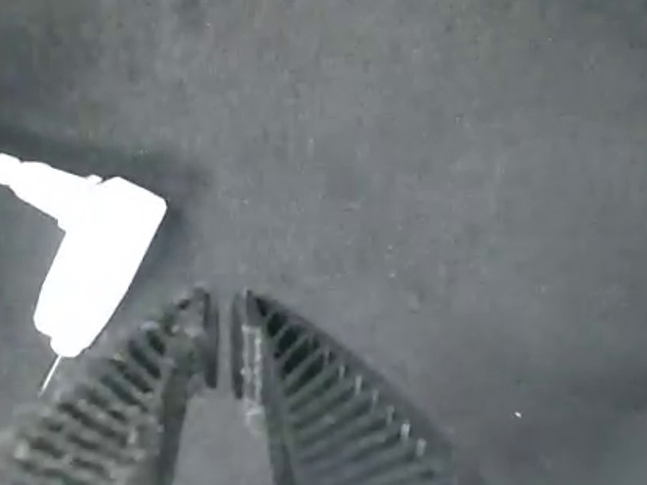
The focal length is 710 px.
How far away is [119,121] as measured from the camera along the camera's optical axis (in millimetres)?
218

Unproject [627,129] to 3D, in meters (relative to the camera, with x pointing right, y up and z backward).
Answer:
(0.095, 0.036, -0.231)

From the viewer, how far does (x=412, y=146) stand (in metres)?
0.23

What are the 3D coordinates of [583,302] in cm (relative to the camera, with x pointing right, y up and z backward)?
(8.8, -2.0, -25.1)

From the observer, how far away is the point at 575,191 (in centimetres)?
23.7

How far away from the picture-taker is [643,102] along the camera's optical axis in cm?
22.8

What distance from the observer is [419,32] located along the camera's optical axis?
215 millimetres

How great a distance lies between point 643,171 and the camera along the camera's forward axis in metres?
0.24

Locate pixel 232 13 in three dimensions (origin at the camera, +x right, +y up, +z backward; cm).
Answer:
(-2.7, 6.9, -20.9)

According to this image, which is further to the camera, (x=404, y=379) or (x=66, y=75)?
(x=404, y=379)

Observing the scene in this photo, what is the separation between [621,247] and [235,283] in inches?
5.06

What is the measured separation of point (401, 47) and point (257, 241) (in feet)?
0.25

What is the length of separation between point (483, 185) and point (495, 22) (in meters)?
0.05

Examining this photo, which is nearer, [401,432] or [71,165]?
[401,432]

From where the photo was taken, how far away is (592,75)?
224 mm

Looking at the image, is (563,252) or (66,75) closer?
(66,75)

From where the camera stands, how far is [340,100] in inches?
8.69

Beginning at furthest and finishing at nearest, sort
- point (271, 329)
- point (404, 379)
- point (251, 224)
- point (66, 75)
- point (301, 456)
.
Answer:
point (404, 379) > point (251, 224) > point (66, 75) > point (271, 329) > point (301, 456)

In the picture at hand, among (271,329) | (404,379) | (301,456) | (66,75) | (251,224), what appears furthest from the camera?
(404,379)

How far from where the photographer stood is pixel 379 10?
212 millimetres

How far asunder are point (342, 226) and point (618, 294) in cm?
9.7

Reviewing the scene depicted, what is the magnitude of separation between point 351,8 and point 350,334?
4.28 inches

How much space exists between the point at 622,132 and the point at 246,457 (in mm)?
170
